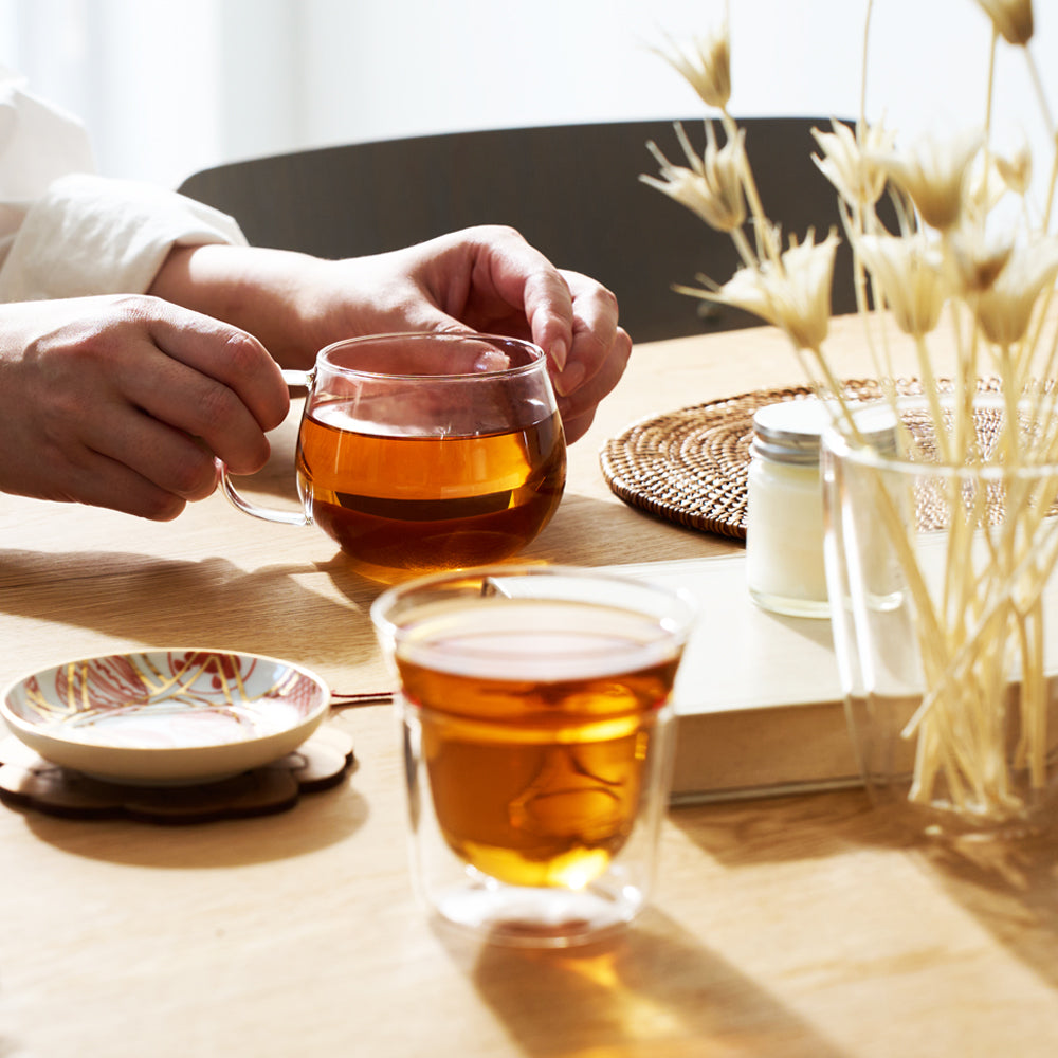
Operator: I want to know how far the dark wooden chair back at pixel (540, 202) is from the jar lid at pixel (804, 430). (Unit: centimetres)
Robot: 87.4
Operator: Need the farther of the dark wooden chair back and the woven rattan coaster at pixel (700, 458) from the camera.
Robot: dark wooden chair back
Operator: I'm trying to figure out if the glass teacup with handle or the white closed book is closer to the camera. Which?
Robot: white closed book
